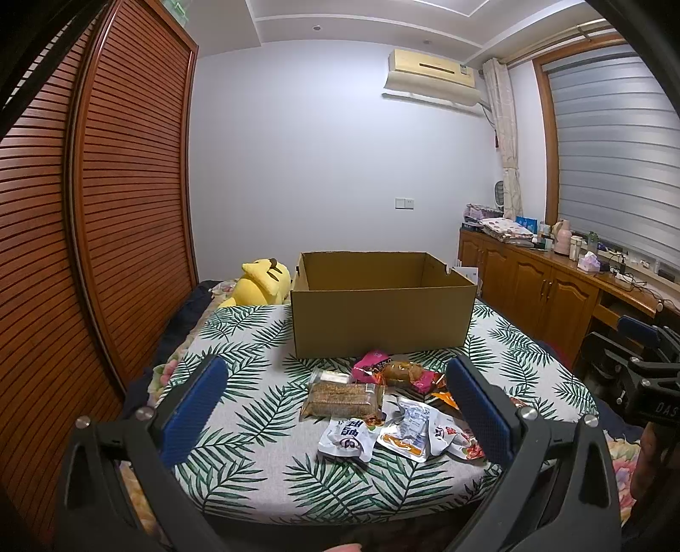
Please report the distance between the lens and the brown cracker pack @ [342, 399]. 0.30 metres.
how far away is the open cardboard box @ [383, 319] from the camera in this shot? 0.39 metres.
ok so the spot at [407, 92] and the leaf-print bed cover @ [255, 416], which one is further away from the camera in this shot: The spot at [407, 92].
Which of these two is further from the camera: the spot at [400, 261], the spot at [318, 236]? The spot at [318, 236].
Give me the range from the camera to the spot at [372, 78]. 1.74 metres.
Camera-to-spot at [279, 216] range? 2.08 metres.
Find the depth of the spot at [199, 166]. 1.85 metres.
